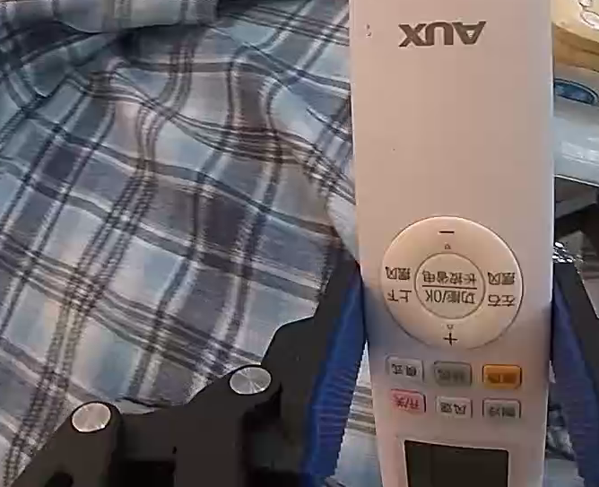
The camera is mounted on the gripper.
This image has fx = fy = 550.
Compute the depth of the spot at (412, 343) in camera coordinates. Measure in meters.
around 0.113 meters
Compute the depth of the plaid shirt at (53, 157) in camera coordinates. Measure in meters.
around 0.258 meters
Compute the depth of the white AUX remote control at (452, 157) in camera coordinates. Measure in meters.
around 0.099 meters
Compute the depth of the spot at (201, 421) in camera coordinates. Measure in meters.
around 0.080 meters
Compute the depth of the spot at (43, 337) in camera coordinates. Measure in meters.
around 0.209 meters
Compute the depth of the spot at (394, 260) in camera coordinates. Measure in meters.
around 0.106 meters
